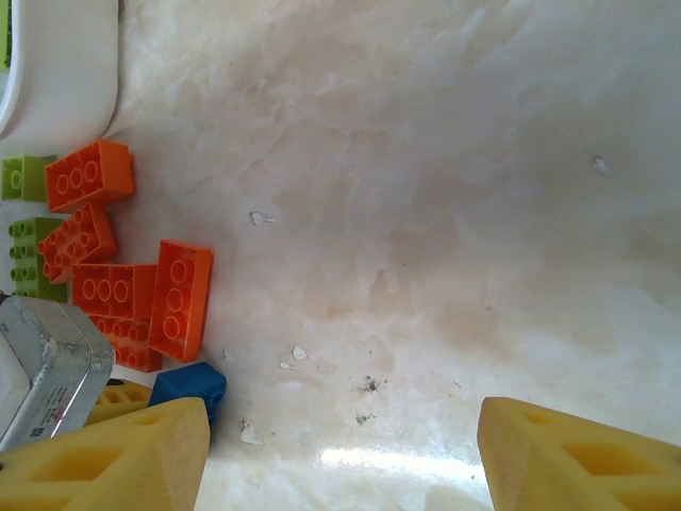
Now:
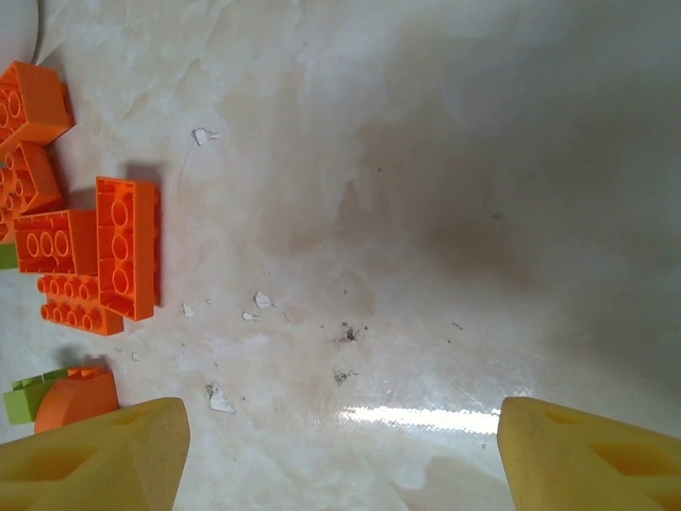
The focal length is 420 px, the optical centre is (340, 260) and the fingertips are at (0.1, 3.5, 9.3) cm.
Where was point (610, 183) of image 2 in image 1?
[565, 294]
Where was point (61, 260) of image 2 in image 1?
[117, 305]
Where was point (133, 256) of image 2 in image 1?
[189, 307]
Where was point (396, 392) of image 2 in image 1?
[406, 432]
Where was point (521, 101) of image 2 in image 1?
[510, 233]
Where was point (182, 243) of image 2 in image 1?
[229, 301]
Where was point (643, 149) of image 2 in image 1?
[586, 276]
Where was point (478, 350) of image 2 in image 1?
[471, 403]
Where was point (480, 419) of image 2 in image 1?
[471, 456]
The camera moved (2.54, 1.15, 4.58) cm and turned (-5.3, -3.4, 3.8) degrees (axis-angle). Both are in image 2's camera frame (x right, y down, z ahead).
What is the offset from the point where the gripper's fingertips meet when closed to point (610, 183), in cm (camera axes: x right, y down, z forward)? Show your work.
Match in image 1: (565, 294)
Lens distortion: small
Corrected for the turn = (565, 294) rotated by (5.3, 3.4, -3.8) degrees = (598, 239)
Disparity in y = 239 - 183 = 56 px
Pixels from centre = 239 - 260 = -21 px
Depth = (focal length * move down - pixels from centre * move ahead) / disparity = (420 * 1.15 - (-21) * 4.58) / 56 = (483 - (-96.18)) / 56 = 579.18 / 56 = 10.3 cm
Right of the camera = (x - centre x) * depth / focal length = (610 - 340) * 10.3 / 420 = 6.6 cm
Down from the camera = (y - centre y) * depth / focal length = (183 - 260) * 10.3 / 420 = -1.9 cm
Offset = (right, down, depth) - fingertips = (6.6, -1.9, 10.3) - (0.1, 3.5, 9.3) = (6.5, -5.4, 1.0) cm
Between the fingers? no
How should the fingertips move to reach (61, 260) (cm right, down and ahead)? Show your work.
Match in image 1: (117, 305)
Lens distortion: small
Corrected for the turn = (117, 305) rotated by (5.3, 3.4, -3.8) degrees = (151, 279)
Disparity in x = 151 - 61 = 90 px
Pixels from centre = 151 - 340 = -189 px
Depth = (focal length * move right - pixels from centre * move ahead) / disparity = (420 * 2.54 - (-189) * 4.58) / 90 = (1066.8 - (-865.62)) / 90 = 1932.42 / 90 = 21.5 cm
Right of the camera ~ -14.5 cm
Down from the camera ~ 0.0 cm
Offset = (right, down, depth) - fingertips = (-14.5, 0.0, 21.5) - (0.1, 3.5, 9.3) = (-14.6, -3.5, 12.2) cm
Between the fingers? no
